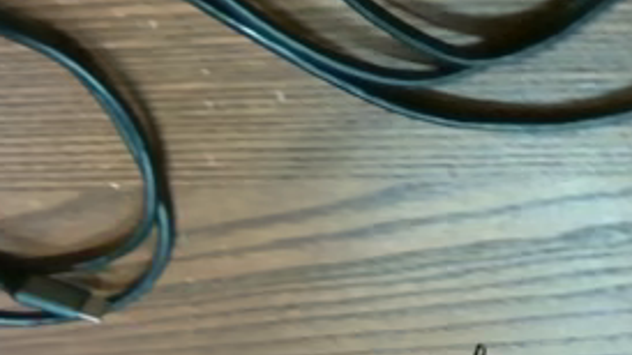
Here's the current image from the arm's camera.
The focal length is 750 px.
farther item, pixel x=10, y=300 vs pixel x=506, y=164:
pixel x=10, y=300
true distance pixel x=420, y=104 to pixel x=524, y=171 (inches):
1.4
pixel x=238, y=109 camera range (inches):
8.6
estimated depth of pixel x=326, y=144 (inches):
8.6
pixel x=416, y=268 distance from viewpoint (inches):
9.3
